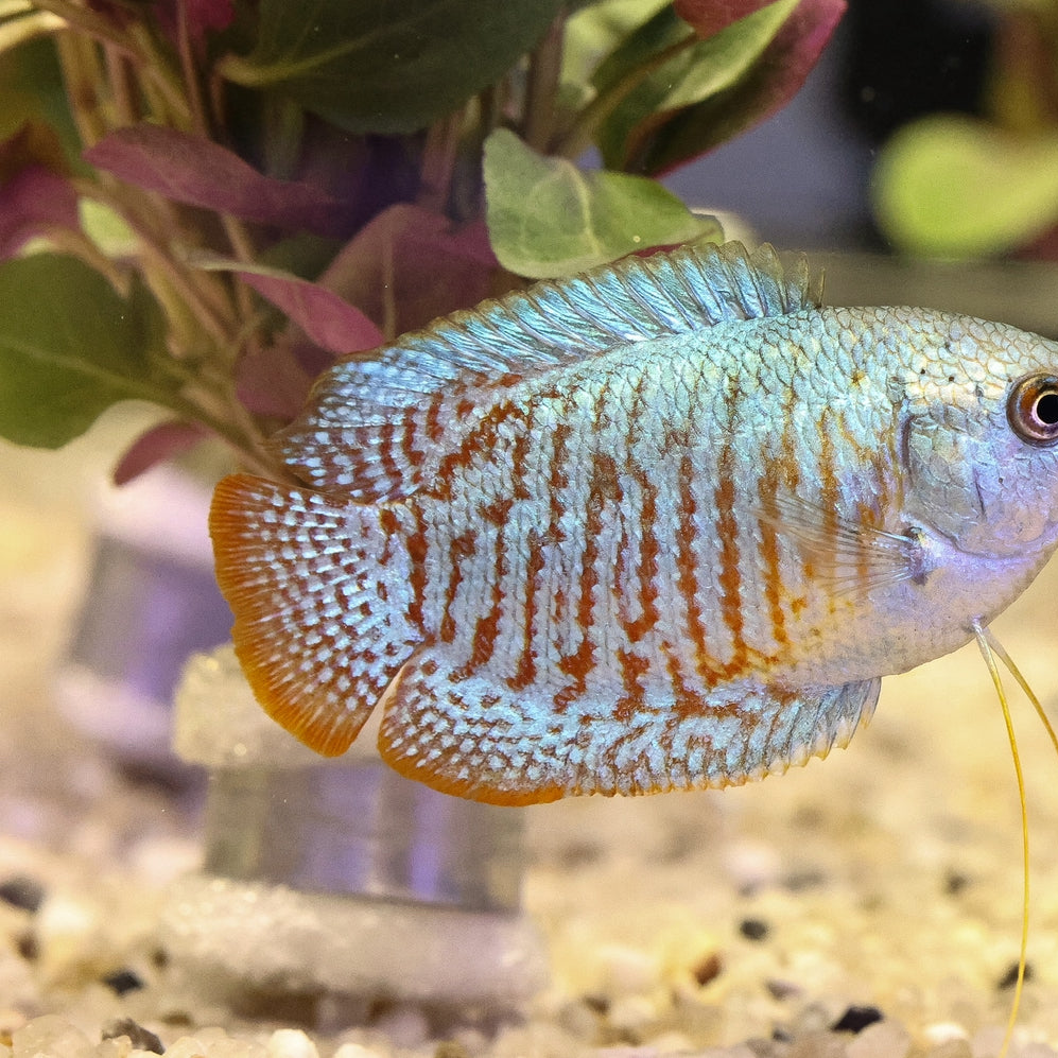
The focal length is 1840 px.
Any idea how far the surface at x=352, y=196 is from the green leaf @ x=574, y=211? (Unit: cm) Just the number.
2.1
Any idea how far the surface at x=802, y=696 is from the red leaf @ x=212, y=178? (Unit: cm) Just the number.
6.1
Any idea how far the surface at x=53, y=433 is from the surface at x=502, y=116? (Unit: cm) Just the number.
4.7
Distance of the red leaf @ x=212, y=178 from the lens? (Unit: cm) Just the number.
14.2
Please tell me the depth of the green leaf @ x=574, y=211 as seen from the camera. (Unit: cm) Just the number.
13.9
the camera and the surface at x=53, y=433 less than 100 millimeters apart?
No.
